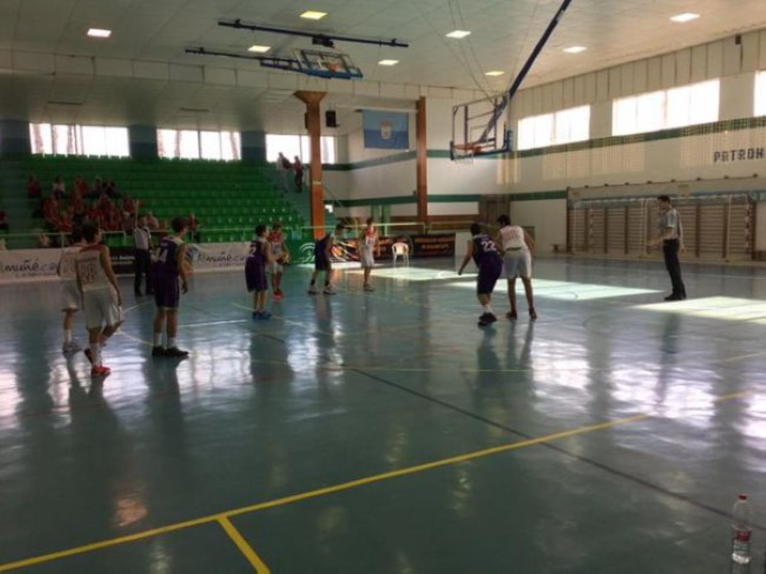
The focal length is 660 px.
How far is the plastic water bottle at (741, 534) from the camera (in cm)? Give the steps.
Endpoints: (743, 494), (740, 566)
Real size ≈ 33.2 cm
Apparent size = √((743 − 740)² + (566 − 494)²) = 72 px
Depth = focal length × real size ÷ apparent size = 660 × 33.2 ÷ 72 = 304.3 cm
